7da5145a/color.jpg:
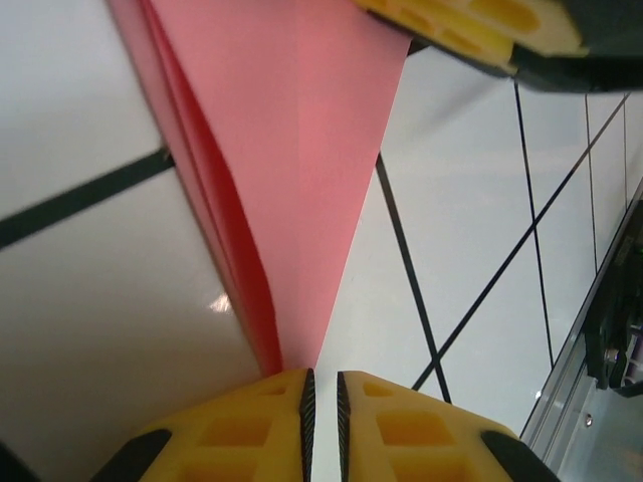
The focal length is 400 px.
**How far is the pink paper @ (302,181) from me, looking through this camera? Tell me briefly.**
Close to 93 mm.

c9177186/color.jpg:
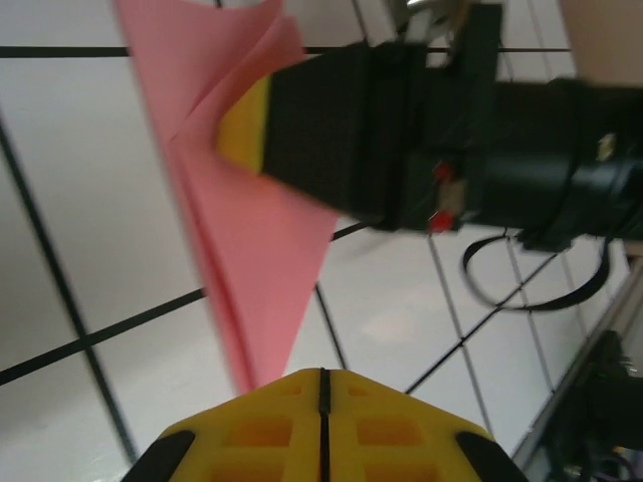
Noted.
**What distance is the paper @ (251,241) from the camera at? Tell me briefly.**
The camera is 179 mm from the paper @ (251,241).

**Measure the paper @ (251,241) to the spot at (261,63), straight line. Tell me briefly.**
89 mm

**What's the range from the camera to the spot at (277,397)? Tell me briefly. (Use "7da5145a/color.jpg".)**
About 75 mm.

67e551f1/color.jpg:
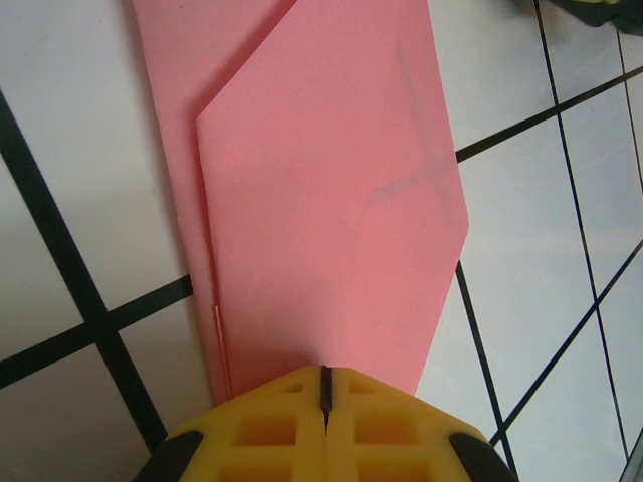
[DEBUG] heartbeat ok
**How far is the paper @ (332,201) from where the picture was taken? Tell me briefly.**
Looks like 101 mm.

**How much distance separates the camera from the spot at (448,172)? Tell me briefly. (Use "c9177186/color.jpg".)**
118 mm or so.

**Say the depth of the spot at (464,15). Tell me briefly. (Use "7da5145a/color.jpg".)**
I'd say 74 mm.

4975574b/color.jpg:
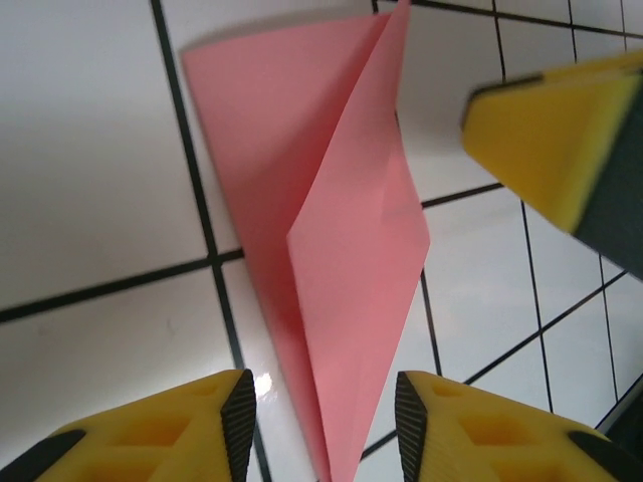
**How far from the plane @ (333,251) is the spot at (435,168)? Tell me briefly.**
I get 79 mm.

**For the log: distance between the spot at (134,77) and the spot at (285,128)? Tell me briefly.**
It's about 55 mm.

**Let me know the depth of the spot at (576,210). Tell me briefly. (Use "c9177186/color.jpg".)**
I'd say 134 mm.

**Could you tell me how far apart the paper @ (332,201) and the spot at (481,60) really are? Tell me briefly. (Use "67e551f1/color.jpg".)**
91 mm or so.

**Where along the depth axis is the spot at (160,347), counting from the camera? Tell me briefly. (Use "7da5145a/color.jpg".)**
Roughly 74 mm from the viewpoint.

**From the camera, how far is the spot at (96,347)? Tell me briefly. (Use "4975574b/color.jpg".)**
The depth is 118 mm.

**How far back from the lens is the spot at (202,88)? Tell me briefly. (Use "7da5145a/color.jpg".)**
It's about 74 mm away.

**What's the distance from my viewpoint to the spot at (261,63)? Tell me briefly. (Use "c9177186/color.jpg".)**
195 mm.

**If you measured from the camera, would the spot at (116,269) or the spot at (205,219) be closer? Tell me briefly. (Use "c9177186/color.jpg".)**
Should be the spot at (116,269).

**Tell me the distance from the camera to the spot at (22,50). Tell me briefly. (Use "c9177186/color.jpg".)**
134 mm.

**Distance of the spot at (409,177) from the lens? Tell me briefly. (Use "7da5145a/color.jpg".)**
That's 123 mm.

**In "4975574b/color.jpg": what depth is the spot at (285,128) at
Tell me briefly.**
Close to 154 mm.

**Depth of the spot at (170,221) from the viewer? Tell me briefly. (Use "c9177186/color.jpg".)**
It's 158 mm away.

